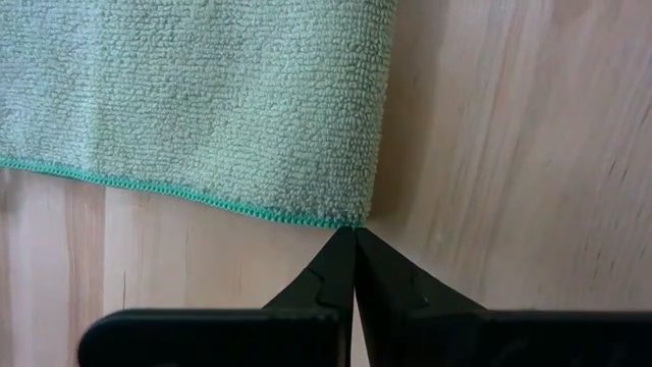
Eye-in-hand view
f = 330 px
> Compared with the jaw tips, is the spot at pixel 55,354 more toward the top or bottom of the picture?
The spot at pixel 55,354 is closer to the bottom edge than the jaw tips.
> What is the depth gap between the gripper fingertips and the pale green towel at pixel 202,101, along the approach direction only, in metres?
I'd say 0.018 m.
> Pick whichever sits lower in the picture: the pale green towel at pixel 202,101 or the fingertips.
In the picture, the fingertips appear lower than the pale green towel at pixel 202,101.
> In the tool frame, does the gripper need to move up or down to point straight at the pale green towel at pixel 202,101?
Move the gripper up.
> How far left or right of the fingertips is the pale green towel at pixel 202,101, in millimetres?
53 mm to the left or so.
